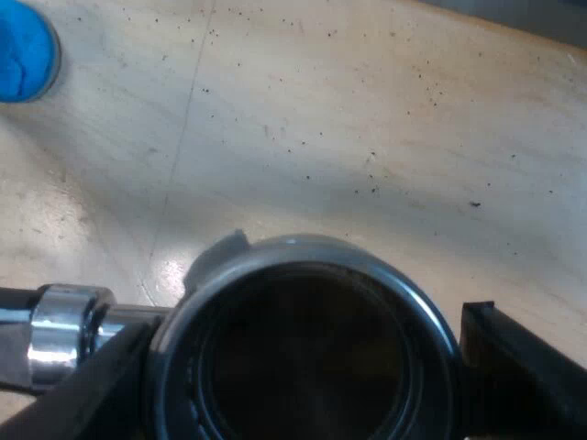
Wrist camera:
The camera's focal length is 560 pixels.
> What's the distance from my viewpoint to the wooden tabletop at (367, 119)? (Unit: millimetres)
265 mm
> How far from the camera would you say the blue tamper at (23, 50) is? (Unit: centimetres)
26.6 cm
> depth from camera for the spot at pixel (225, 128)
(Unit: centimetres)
27.5 cm
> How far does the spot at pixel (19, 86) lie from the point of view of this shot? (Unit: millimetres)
271 mm
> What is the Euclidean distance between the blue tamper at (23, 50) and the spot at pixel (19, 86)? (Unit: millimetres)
17 mm
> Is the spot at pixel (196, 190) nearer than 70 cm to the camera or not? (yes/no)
yes
